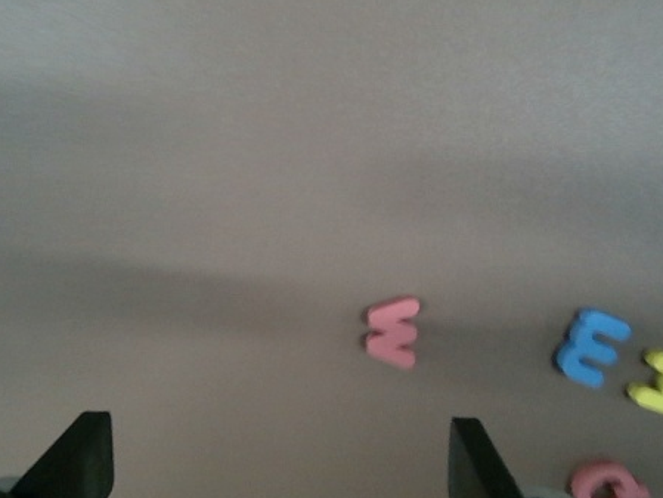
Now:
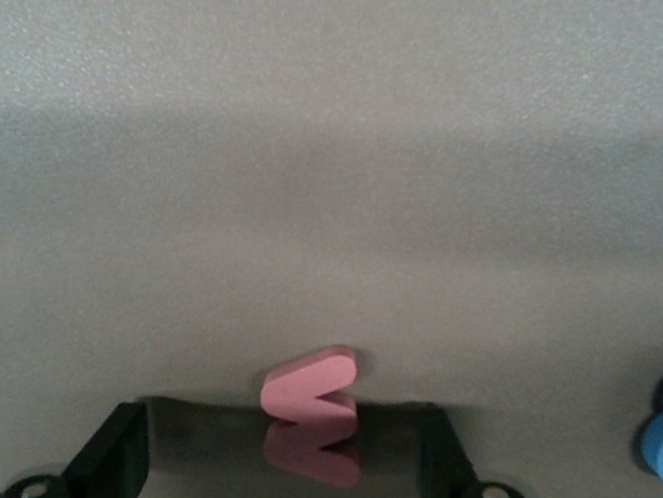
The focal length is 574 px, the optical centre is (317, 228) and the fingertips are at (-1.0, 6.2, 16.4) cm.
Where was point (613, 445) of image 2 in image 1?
[542, 355]
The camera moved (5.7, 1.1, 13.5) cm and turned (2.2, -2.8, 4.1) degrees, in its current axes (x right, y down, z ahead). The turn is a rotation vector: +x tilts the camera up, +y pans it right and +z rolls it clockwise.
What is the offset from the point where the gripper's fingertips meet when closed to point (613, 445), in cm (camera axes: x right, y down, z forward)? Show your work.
Same point in image 1: (542, 355)
Lens distortion: small
With the camera's turn undone = (542, 355) rotated by (-2.2, 2.8, -4.1) degrees = (587, 363)
Shift in y = 363 − 445 = -82 px
Pixels from centre = 363 − 228 = 135 px
Depth = (focal length × move down − pixels from centre × move ahead) / shift = (574 × 1.1 − 135 × 13.5) / (-82) = (631.4 − 1822.5) / (-82) = -1191.1 / (-82) = 14.5 cm
Right of the camera ≈ 7.6 cm
Down from the camera ≈ 5.6 cm
From the fingertips = (right, down, depth) − fingertips = (7.6, 5.6, 14.5) − (-1.0, 6.2, 16.4) = (8.6, -0.6, -1.9) cm
If I closed now, would that point be between the fingertips? no
